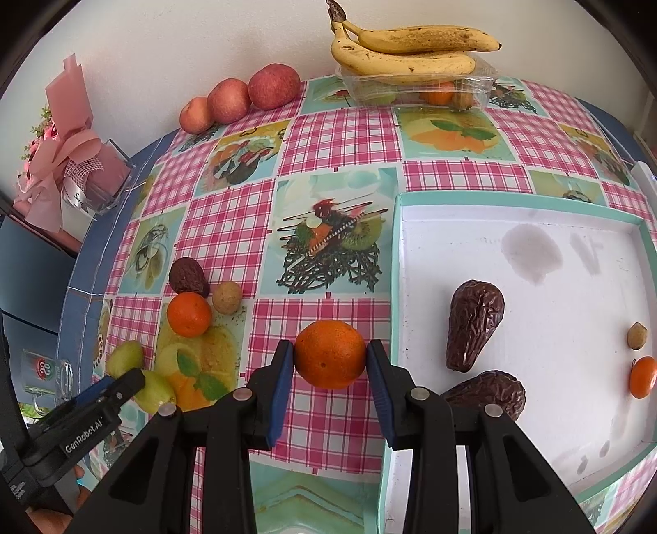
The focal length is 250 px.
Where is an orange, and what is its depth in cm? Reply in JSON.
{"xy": [331, 354], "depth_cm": 11.0}
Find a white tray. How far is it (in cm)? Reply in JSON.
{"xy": [534, 214], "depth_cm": 14.6}
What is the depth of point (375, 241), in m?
0.189
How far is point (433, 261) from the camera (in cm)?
16.8
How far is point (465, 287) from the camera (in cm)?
13.1
